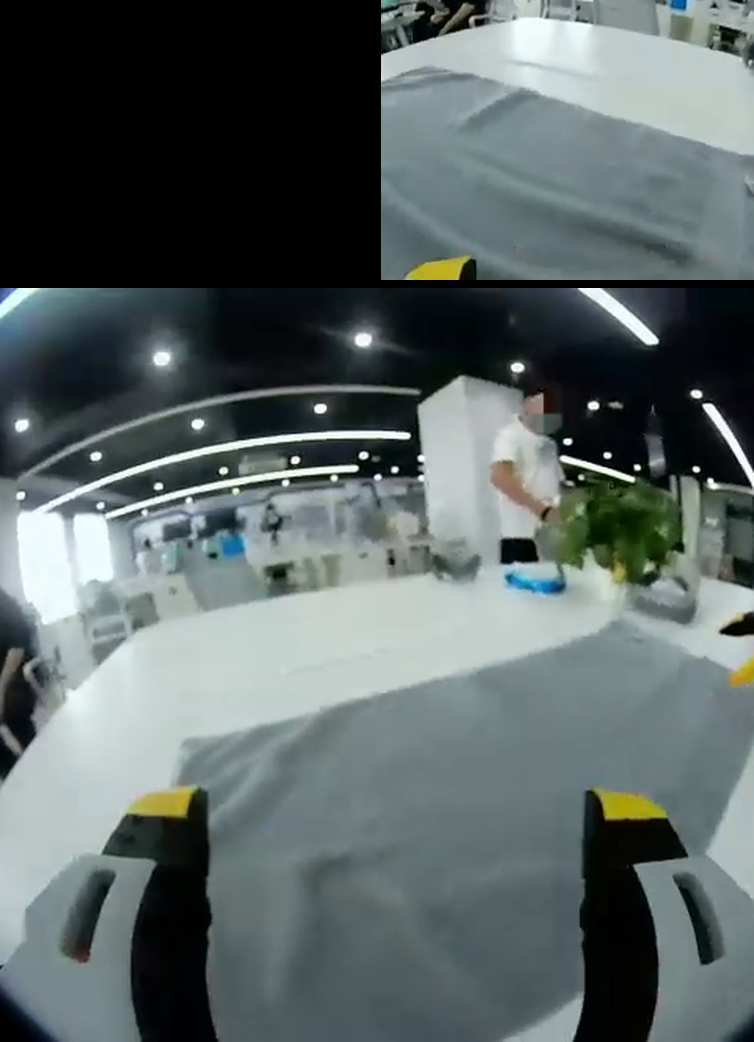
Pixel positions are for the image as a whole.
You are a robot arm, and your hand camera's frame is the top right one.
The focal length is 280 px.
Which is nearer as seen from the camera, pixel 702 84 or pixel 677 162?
pixel 677 162

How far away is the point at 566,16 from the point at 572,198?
2.98m

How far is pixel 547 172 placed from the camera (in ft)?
0.90

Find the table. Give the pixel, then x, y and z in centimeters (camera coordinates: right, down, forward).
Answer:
[710,94], at (26.2, -8.4, 46.5)

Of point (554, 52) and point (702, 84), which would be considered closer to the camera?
point (702, 84)

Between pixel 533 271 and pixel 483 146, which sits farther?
pixel 483 146

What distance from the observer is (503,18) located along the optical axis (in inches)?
121.10

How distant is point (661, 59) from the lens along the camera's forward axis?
0.66 m

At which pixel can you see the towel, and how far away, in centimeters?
(538, 194), 24.7 centimeters

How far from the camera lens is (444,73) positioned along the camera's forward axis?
0.52 metres

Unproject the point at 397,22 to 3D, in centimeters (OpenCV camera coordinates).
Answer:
(-141.2, -91.6, 182.9)

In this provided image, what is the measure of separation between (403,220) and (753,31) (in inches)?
116.08

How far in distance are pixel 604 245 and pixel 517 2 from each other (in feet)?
11.73

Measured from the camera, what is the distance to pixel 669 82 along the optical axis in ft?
1.66

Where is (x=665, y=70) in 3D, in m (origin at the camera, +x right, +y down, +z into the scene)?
(0.210, -0.150, 0.570)

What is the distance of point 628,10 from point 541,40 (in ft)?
3.36

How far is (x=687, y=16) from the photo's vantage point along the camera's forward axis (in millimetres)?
2586

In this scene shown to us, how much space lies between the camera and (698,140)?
1.082ft

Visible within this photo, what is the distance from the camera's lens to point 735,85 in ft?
1.74
